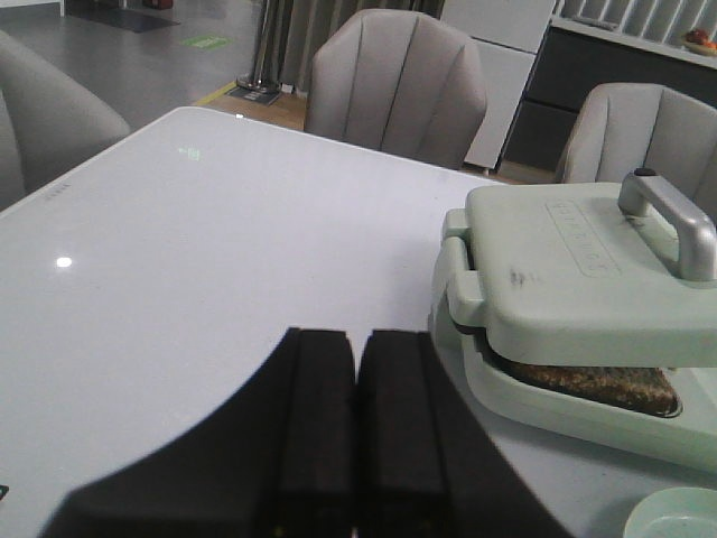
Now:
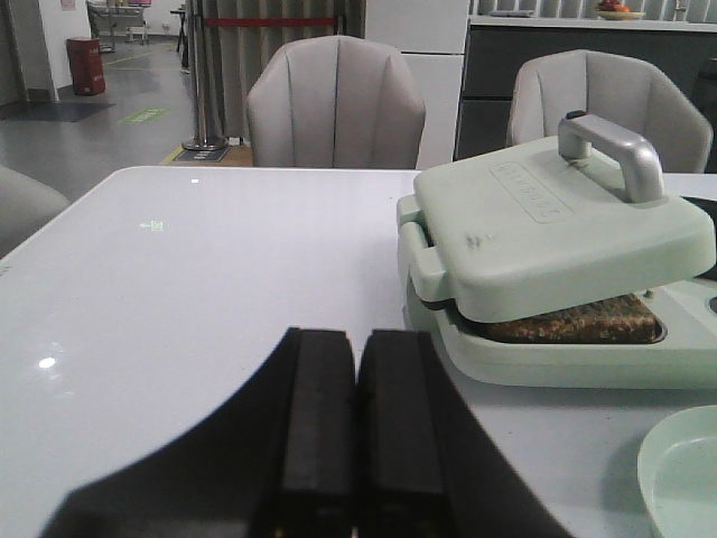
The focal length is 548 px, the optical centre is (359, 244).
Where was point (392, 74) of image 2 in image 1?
[462, 65]
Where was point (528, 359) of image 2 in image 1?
[543, 404]
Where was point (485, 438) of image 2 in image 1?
on the gripper
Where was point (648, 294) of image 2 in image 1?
[672, 368]
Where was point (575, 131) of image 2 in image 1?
[640, 189]
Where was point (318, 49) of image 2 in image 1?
[395, 23]
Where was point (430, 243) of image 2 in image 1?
[472, 266]
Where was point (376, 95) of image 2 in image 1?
[441, 82]
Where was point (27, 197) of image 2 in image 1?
[92, 118]
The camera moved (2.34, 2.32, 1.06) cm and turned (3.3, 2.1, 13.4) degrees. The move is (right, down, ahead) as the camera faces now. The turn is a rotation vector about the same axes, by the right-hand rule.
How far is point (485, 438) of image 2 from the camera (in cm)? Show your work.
Same point in image 1: it moves with the camera, so can't triangulate
Estimated depth ~ 8.1 cm
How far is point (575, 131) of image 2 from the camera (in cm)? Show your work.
Same point in image 1: (640, 189)
Lens distortion: small
Without the rotation = (640, 189) rotated by (-3.3, -2.1, -13.4) degrees = (597, 161)
Shift in y = 161 - 131 = 30 px
Pixels from centre = 161 - 244 = -83 px
Depth = (focal length * move down - pixels from centre * move ahead) / shift = (548 * 2.32 - (-83) * 1.06) / 30 = (1271.36 - (-87.98)) / 30 = 1359.34 / 30 = 45.3 cm
